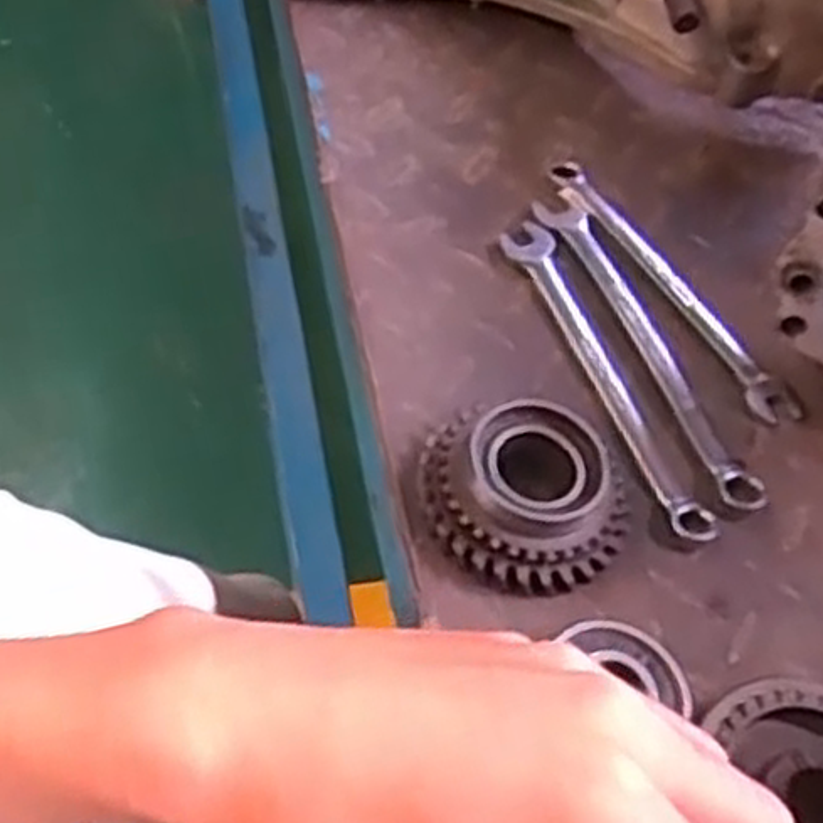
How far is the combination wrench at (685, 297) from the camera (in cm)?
50.5
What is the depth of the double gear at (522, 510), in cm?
42.6
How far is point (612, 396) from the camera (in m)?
0.47
